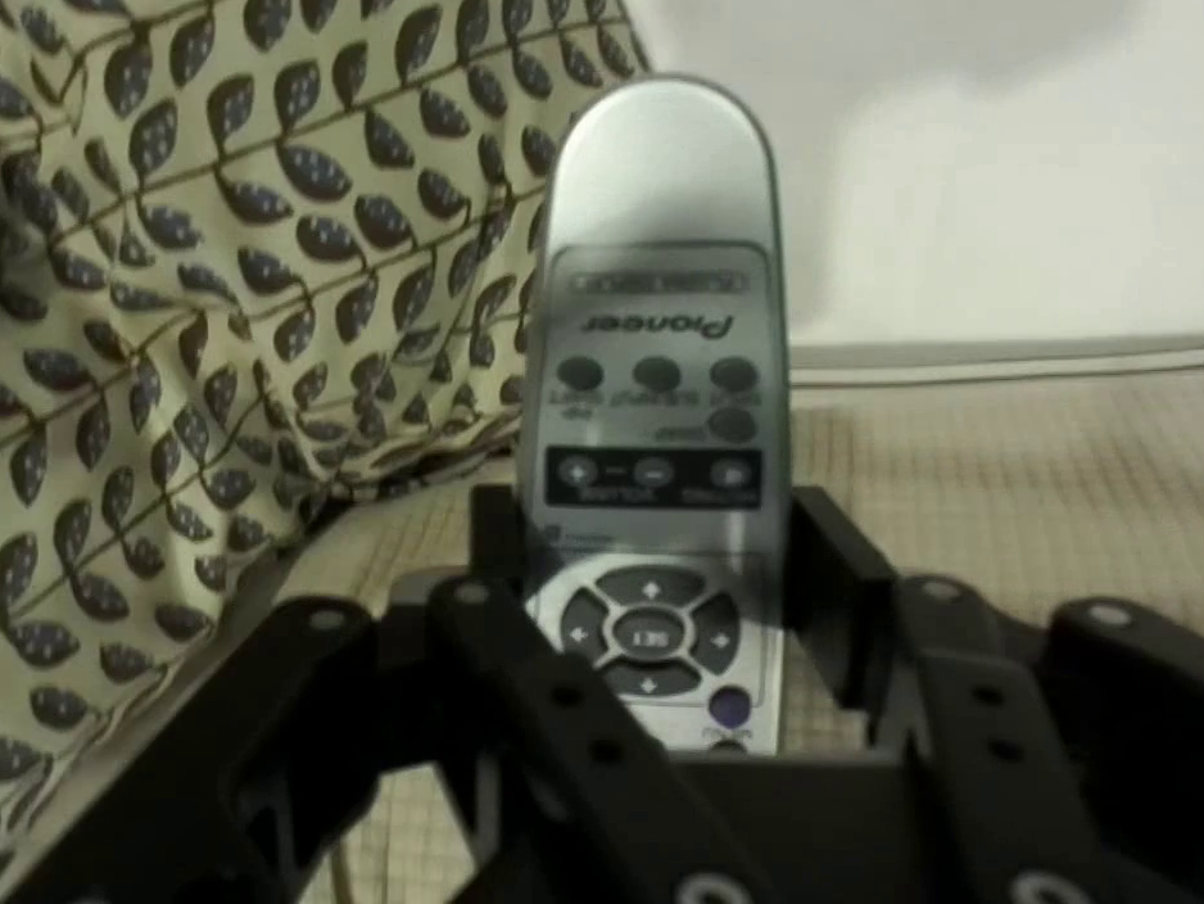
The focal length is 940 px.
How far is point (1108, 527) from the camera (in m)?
0.264
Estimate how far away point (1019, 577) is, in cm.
25.7
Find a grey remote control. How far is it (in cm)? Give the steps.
Position in the image: (656, 313)
Edge pixels: (523, 408), (788, 418)
Size in pixels = sqrt((788 - 523)**2 + (418 - 408)**2) = 265 px
True size ~ 4.2 cm
Depth = focal length * true size / size in pixels = 940 * 4.2 / 265 = 14.9 cm
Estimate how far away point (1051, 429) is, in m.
0.311
